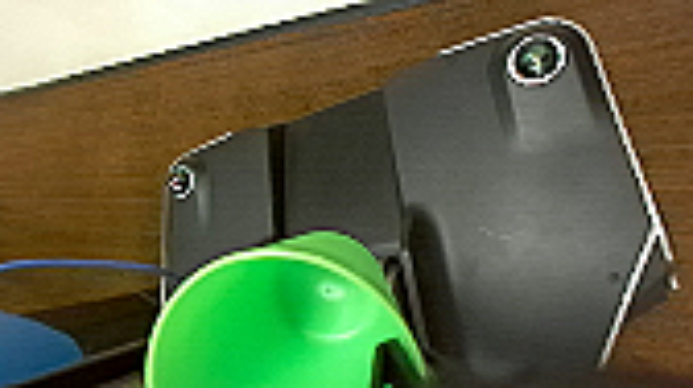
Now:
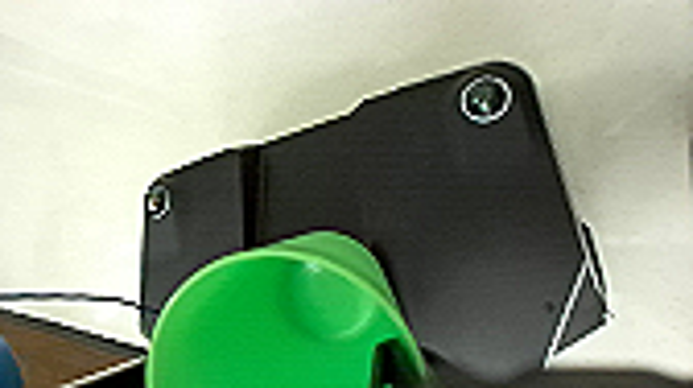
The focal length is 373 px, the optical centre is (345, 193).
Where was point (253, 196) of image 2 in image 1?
[281, 176]
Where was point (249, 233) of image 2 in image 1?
[278, 218]
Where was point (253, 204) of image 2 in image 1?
[281, 185]
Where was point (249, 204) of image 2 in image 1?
[277, 185]
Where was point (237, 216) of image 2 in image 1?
[265, 197]
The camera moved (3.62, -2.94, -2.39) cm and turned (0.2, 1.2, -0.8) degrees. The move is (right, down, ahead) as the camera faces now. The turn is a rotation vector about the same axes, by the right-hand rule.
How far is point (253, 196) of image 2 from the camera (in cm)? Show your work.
Same point in image 1: (281, 176)
Lens distortion: small
Corrected for the turn = (281, 176) rotated by (-0.2, -1.2, 0.8) degrees = (273, 176)
Shift in x = 273 − 253 = 20 px
Pixels from centre = 273 − 345 = -72 px
Depth = (focal length × move right − pixels from centre × move ahead) ÷ shift = (373 × 3.62 − (-72) × (-2.39)) ÷ 20 = (1350.26 − 172.08) ÷ 20 = 1178.18 ÷ 20 = 58.9 cm
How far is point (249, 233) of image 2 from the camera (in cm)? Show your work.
Same point in image 1: (278, 218)
Lens distortion: small
Corrected for the turn = (278, 218) rotated by (-0.2, -1.2, 0.8) degrees = (270, 218)
Shift in x = 270 − 249 = 21 px
Pixels from centre = 270 − 345 = -75 px
Depth = (focal length × move right − pixels from centre × move ahead) ÷ shift = (373 × 3.62 − (-75) × (-2.39)) ÷ 21 = (1350.26 − 179.25) ÷ 21 = 1171.01 ÷ 21 = 55.8 cm
